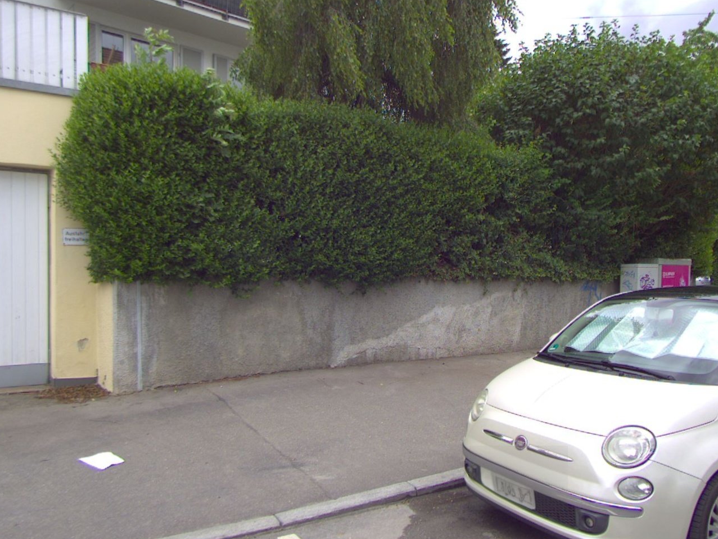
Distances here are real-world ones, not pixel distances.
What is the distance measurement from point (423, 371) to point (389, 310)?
1042 mm

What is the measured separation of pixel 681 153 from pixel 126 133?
866 centimetres

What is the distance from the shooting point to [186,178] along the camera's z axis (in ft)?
20.6

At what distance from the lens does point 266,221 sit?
6738mm

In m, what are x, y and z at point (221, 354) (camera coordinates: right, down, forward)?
(-1.67, 0.99, 6.70)

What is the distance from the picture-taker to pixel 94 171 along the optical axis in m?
5.94

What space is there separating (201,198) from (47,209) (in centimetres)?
181

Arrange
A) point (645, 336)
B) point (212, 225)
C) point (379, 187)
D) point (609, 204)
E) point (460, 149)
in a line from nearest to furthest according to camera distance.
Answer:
point (645, 336)
point (212, 225)
point (379, 187)
point (460, 149)
point (609, 204)

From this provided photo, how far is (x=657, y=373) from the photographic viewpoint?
3.14 m

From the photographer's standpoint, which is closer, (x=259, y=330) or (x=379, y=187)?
(x=259, y=330)

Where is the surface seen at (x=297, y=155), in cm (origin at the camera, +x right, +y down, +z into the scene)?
(-77, -136, 690)

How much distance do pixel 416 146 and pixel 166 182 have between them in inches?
132

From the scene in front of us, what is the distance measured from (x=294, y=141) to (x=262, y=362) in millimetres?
2691

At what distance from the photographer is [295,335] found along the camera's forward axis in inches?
280

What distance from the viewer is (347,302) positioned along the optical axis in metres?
7.49

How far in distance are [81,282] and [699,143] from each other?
1015 cm

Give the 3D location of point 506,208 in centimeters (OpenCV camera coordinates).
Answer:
(232, -92, 872)

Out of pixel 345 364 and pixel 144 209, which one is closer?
pixel 144 209

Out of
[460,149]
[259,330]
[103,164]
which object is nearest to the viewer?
[103,164]

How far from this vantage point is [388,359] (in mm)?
7758

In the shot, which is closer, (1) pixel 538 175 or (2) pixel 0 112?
(2) pixel 0 112

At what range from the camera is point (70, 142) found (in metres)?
6.09

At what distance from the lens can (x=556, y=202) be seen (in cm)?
954
